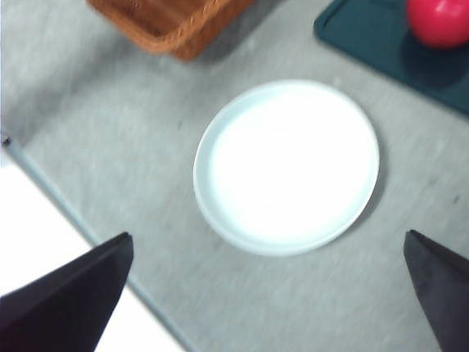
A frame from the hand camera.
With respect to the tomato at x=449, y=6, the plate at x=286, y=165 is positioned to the left in the frame.
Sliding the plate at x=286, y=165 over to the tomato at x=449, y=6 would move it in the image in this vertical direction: up.
